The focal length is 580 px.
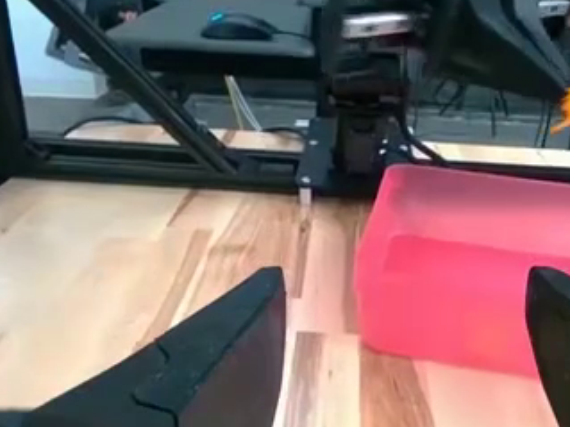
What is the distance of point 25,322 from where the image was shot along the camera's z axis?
16.68 inches

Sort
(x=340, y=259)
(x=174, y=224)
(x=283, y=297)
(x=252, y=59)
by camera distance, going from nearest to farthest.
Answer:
(x=283, y=297), (x=340, y=259), (x=174, y=224), (x=252, y=59)

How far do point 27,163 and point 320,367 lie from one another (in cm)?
40.7

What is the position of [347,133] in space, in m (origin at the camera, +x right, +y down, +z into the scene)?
(0.065, -0.081, 0.581)

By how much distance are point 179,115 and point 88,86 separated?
308.5 cm

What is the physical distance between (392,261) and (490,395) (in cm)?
16.1

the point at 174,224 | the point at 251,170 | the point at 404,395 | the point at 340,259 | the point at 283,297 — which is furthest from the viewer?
the point at 251,170

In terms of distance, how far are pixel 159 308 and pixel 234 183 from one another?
20.3 cm

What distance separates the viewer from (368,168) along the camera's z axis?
59.6cm

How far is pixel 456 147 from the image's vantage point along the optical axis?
2.431 feet

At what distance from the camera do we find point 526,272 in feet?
1.565

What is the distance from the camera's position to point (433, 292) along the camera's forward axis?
355mm

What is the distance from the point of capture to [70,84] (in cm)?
344.0

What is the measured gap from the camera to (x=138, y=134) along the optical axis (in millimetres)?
742

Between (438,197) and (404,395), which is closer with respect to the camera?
(404,395)

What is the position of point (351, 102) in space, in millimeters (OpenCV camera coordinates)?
(66, -109, 563)

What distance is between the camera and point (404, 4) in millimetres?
307

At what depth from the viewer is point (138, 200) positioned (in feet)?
1.946

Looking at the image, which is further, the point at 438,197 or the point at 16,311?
the point at 438,197

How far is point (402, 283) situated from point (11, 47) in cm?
45.4

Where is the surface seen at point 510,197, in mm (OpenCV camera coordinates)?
(203, -14, 500)

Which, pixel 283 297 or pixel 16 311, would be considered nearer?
pixel 283 297

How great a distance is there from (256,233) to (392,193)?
0.128 meters
